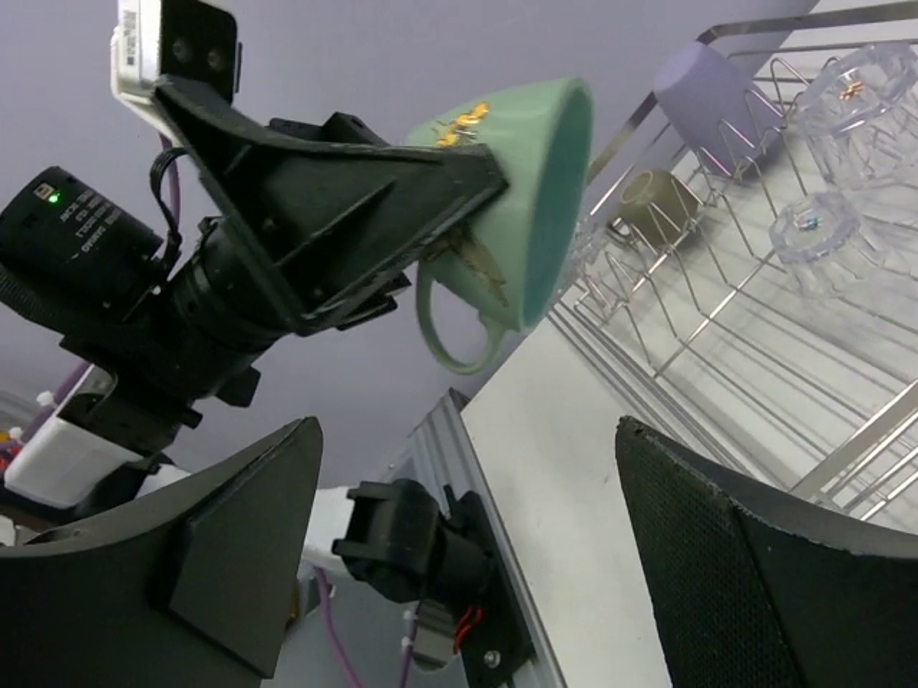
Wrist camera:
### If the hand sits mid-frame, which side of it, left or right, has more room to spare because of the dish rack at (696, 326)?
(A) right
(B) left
B

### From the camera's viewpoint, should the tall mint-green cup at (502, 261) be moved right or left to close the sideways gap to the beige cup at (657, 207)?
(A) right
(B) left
A

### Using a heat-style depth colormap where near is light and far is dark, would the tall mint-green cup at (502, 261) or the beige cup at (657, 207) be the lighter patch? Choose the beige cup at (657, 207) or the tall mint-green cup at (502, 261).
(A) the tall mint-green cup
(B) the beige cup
A

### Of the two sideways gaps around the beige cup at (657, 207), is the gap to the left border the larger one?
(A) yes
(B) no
A

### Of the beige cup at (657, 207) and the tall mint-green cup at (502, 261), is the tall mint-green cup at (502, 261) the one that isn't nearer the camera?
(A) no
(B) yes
A

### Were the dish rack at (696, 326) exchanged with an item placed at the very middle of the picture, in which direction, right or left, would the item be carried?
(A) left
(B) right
B

